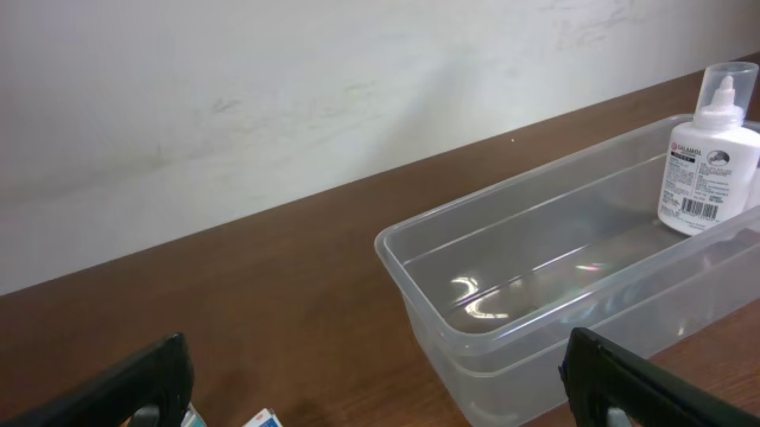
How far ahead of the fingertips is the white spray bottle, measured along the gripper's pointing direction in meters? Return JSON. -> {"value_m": 0.229}
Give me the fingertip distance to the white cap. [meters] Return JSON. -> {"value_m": 0.359}
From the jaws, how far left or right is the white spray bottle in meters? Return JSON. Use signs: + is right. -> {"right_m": 0.268}
